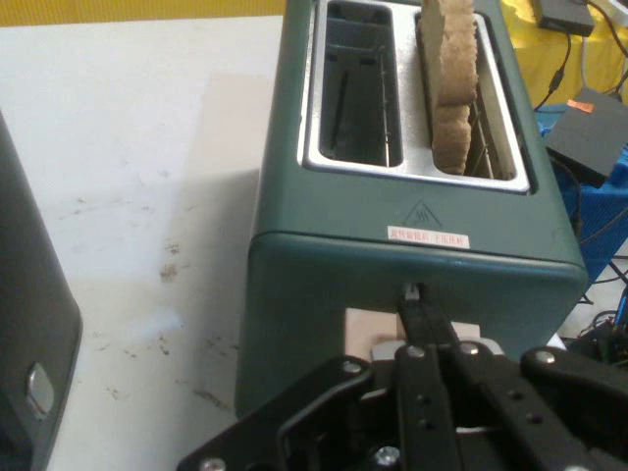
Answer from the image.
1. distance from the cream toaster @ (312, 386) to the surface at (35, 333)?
cream toaster not visible
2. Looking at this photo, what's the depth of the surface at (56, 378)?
30.2 cm
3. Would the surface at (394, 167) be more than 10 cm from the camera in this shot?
yes
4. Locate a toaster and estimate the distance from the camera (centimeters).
(412, 196), 23.4 cm
